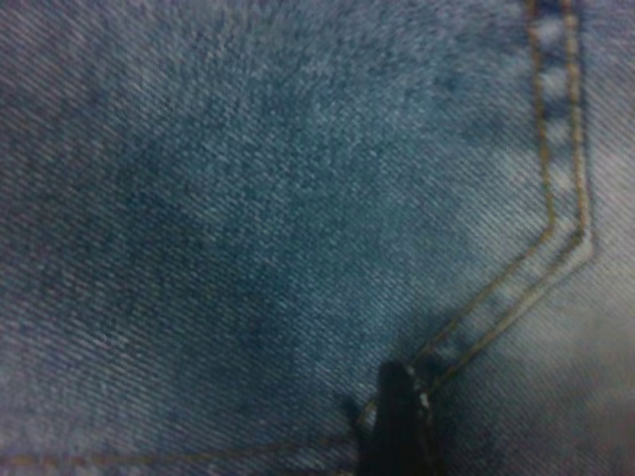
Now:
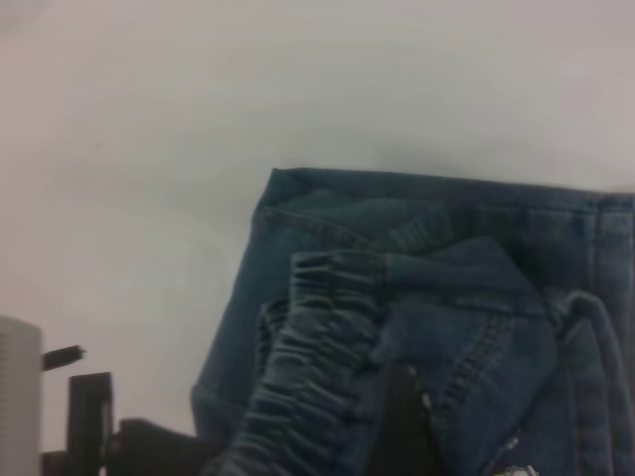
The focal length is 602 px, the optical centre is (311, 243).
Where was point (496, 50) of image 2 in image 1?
out of view
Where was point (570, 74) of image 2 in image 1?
out of view
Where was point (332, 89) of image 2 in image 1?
out of view
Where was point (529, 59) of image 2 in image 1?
out of view
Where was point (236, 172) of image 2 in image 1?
out of view
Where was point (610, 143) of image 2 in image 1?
out of view
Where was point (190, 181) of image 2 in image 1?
out of view
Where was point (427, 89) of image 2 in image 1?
out of view
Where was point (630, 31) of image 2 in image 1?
out of view
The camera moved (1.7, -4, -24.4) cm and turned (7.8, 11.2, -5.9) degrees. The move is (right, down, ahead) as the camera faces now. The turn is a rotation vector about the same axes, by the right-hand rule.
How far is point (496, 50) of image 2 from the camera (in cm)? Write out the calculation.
Same point in image 1: out of view, so can't triangulate
Estimated depth ~ 34.0 cm
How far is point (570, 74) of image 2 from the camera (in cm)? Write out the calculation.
Same point in image 1: out of view, so can't triangulate
Estimated depth ~ 31.4 cm
